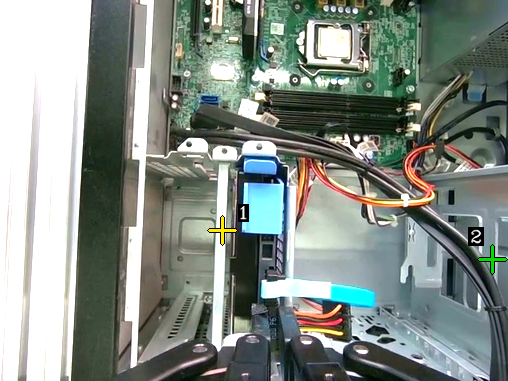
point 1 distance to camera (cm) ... 16
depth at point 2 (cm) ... 21
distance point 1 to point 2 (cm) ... 19
